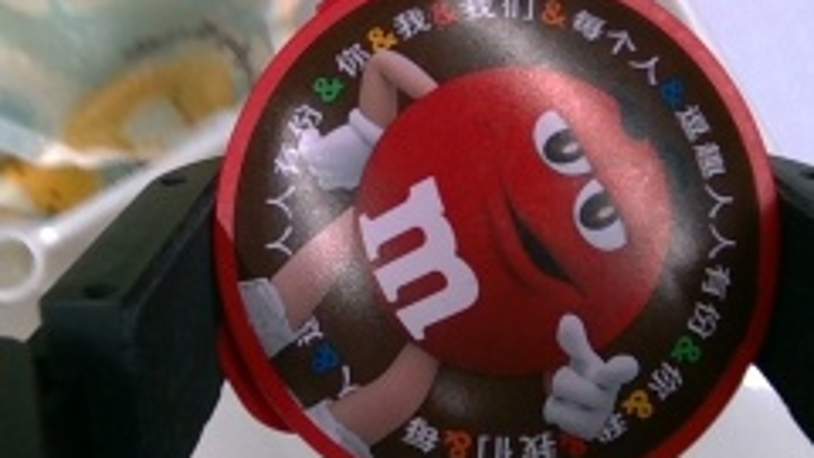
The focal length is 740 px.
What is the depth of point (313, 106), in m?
0.08
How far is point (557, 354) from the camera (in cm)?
8.2
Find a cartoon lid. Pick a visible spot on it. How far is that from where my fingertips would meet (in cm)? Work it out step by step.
Where the fingertips would meet: at (481, 191), depth ≈ 11.2 cm
Cartoon lid: at (496, 239), depth ≈ 8.3 cm
Ahead = object depth - fingertip depth = 8.3 - 11.2 = -2.9 cm
Right of the fingertips ≈ -0.1 cm
Down from the fingertips ≈ 0.4 cm
Total distance = √(ahead² + right² + down²) = √((-2.9)² + (-0.1)² + 0.4²) = 2.9 cm
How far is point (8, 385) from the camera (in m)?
0.06
